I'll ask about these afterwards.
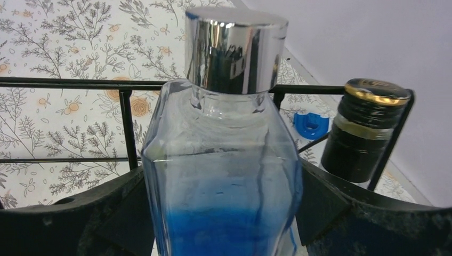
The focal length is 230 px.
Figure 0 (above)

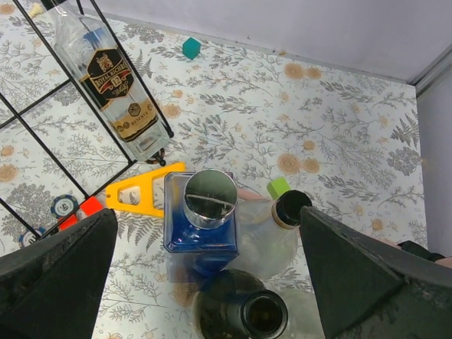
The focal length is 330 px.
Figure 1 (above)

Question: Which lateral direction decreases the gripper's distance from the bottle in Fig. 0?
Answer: right

